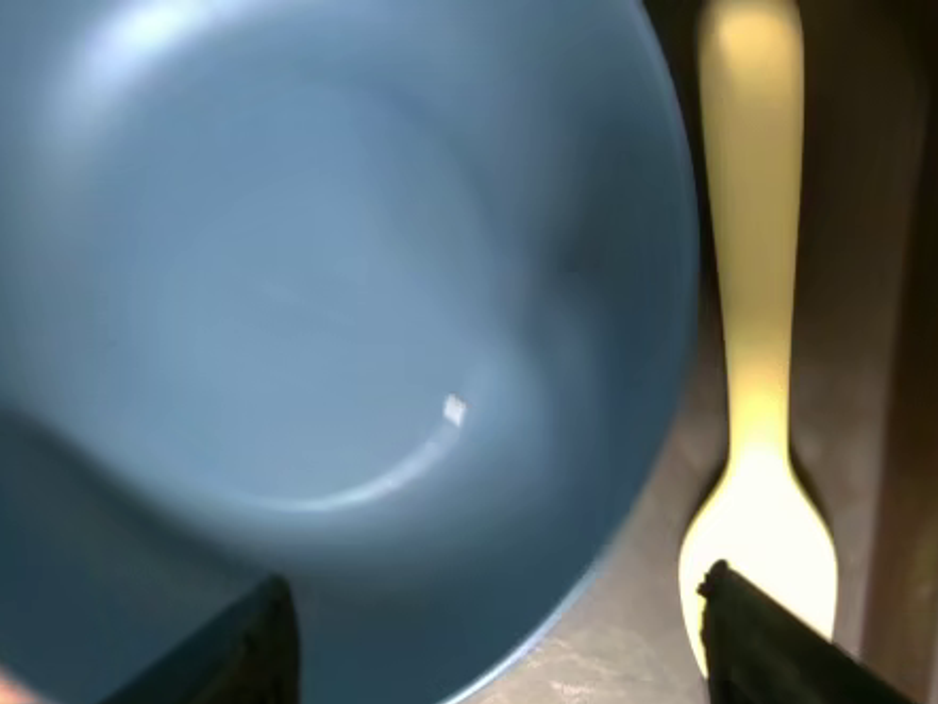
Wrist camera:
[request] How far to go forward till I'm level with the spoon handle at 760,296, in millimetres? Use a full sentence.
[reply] Ignoring sideways offset, the spoon handle at 760,296 is ahead of the fingertips along the gripper's axis by 75mm.
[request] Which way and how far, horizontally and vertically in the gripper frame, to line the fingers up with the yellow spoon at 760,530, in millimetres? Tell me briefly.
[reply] The gripper should go 62mm to the right and 25mm down.
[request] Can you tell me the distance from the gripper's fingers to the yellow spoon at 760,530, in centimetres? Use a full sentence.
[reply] The separation between the fingertips and the yellow spoon at 760,530 measures 8.7cm.
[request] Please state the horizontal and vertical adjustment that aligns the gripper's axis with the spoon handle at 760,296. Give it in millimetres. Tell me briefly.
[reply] Move the gripper 60mm to the right and 24mm up.
